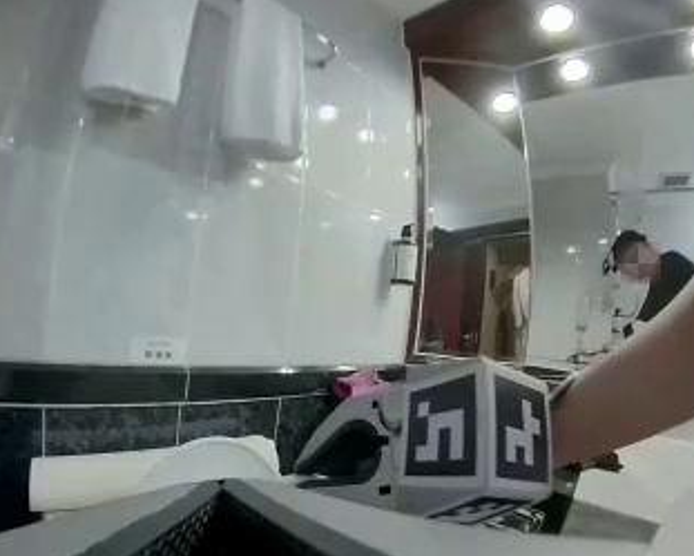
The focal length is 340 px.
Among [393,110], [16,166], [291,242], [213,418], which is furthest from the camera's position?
[393,110]

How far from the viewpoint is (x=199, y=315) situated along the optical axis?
541 mm

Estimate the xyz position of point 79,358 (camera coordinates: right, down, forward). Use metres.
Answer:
(-0.386, 0.118, 0.378)

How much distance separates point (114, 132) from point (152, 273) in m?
0.241

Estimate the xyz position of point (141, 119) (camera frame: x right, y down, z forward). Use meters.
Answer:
(-0.316, -0.275, 0.460)

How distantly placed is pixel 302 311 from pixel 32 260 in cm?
53.1

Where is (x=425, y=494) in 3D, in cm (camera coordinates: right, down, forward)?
(4.8, 11.1, 16.6)

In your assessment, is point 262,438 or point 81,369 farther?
point 262,438

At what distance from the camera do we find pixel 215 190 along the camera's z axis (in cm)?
56.8

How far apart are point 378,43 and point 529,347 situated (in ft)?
3.455

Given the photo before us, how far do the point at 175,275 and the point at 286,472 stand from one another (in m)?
0.526

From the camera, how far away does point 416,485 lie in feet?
0.566

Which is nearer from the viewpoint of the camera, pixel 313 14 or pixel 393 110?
pixel 313 14

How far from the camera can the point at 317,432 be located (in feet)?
0.923

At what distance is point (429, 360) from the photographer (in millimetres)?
1071

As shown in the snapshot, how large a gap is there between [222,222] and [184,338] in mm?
223

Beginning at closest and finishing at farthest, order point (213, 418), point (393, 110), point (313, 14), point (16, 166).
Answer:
point (16, 166) → point (213, 418) → point (313, 14) → point (393, 110)

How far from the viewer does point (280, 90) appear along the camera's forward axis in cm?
56.5

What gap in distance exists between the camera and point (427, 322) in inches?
42.66

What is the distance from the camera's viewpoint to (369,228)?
3.005 feet

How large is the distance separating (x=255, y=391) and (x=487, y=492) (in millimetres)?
566

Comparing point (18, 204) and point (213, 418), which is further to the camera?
point (213, 418)

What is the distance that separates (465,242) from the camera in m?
1.144
